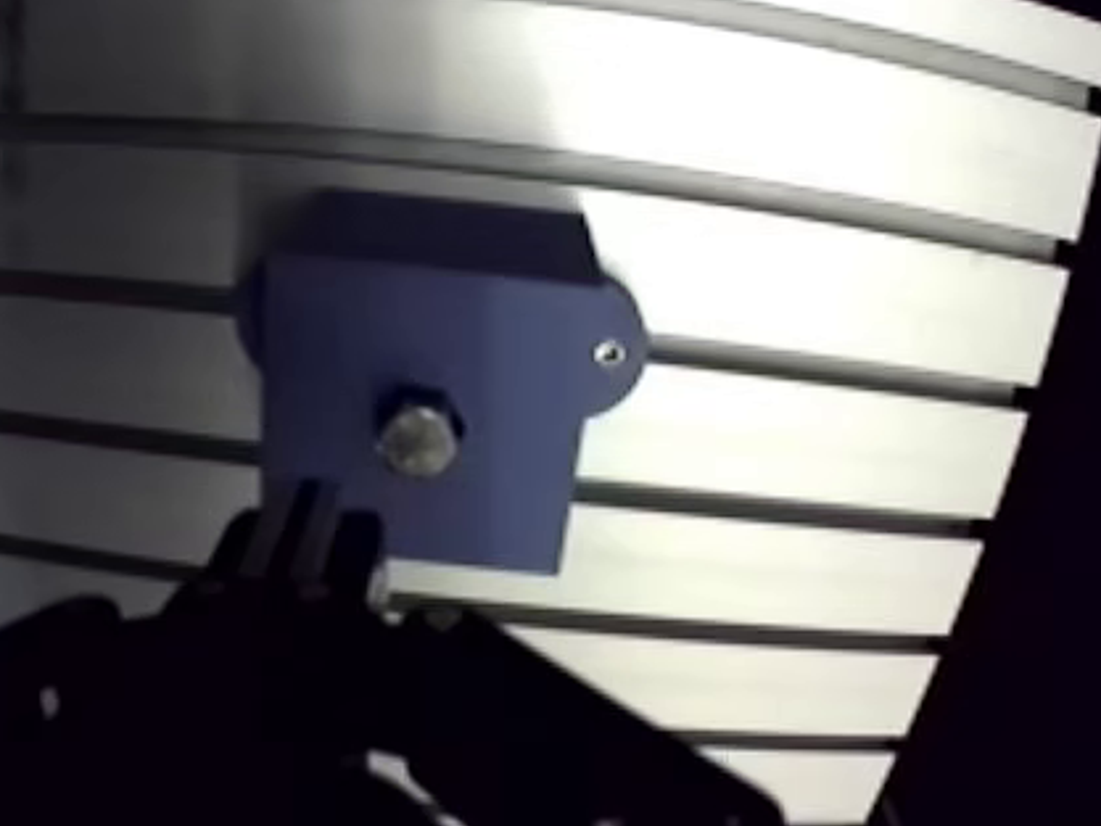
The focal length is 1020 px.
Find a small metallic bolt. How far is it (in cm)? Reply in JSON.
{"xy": [421, 439], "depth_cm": 22.1}
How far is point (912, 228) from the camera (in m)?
0.28
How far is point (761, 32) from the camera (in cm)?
25.9
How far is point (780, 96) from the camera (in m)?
0.26
